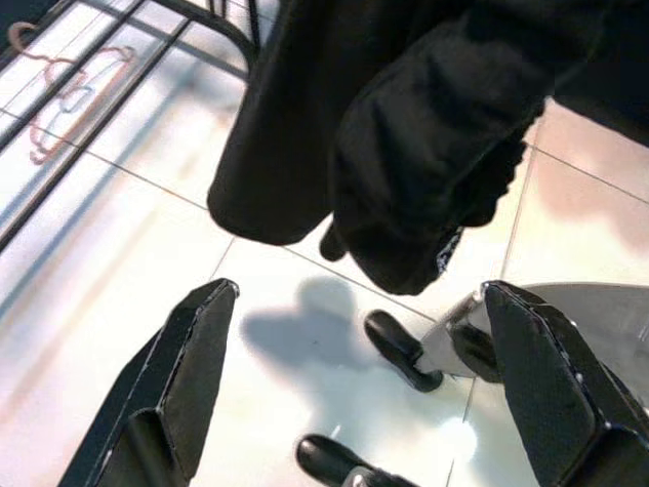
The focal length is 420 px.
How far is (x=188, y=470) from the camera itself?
0.080m

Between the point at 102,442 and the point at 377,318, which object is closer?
the point at 102,442

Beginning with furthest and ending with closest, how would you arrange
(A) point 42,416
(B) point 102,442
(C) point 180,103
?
(C) point 180,103 → (A) point 42,416 → (B) point 102,442

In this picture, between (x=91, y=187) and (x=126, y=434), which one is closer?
(x=126, y=434)

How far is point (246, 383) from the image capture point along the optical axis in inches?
28.07

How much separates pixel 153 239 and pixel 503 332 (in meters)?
0.756

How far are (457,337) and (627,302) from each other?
19.3cm

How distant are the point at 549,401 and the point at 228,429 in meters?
0.693

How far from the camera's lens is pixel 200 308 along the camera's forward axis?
8.9cm

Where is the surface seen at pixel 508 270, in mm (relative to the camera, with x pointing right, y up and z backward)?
(393, -57, -895)

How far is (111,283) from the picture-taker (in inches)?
28.58

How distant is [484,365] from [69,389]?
0.614 m

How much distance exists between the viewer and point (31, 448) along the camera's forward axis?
622 millimetres

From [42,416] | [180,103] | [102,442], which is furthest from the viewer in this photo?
[180,103]

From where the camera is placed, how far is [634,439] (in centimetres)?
6.5

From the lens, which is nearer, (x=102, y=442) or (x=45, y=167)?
(x=102, y=442)

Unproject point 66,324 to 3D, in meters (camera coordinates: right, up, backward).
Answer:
(-0.422, -0.132, -0.689)

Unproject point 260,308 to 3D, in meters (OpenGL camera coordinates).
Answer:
(-0.115, -0.117, -0.763)

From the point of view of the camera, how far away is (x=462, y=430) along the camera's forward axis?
2.470 ft

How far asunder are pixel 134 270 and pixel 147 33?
54.5cm

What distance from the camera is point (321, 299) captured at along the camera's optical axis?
0.791m

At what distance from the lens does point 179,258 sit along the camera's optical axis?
2.513 feet

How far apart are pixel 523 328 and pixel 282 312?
69.5 centimetres
